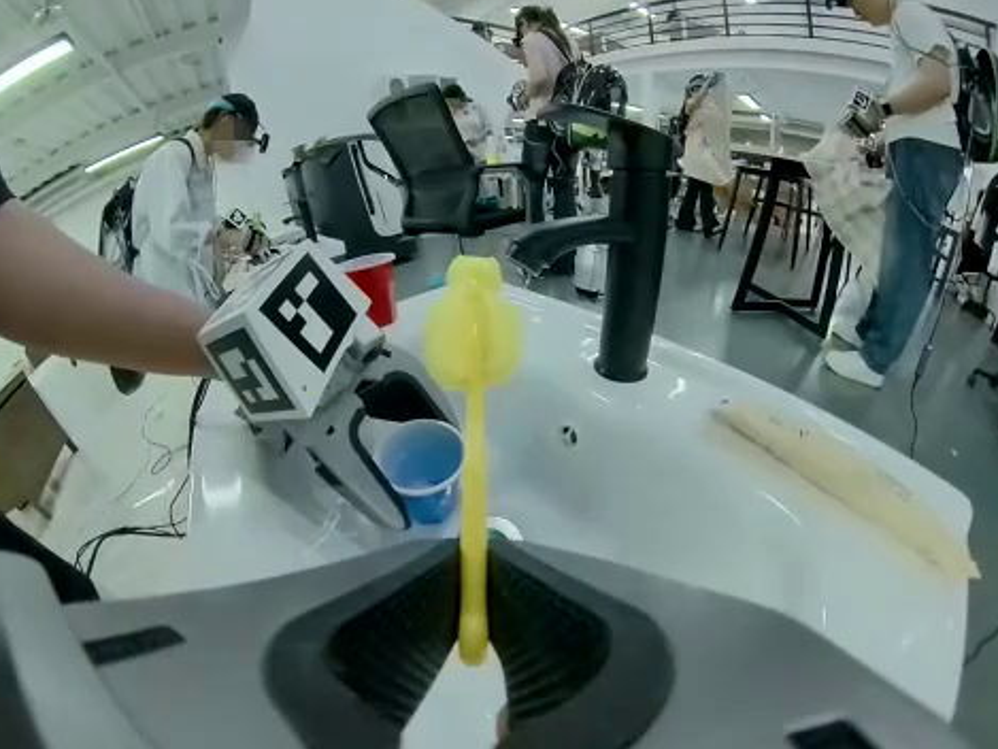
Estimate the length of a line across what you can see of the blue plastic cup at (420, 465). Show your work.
Real size: about 8.2 cm
Endpoints: (420, 420), (420, 522)
Size in the image = 522 - 420 = 102 px
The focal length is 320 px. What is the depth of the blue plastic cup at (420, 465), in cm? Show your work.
Distance = focal length * real size / size in the image = 320 * 8.2 / 102 = 25.7 cm
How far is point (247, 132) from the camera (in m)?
1.944
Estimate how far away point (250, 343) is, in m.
0.138
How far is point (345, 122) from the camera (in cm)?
252.7
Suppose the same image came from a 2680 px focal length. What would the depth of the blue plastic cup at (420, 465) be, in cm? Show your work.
Distance = focal length * real size / size in the image = 2680 * 8.2 / 102 = 215.5 cm
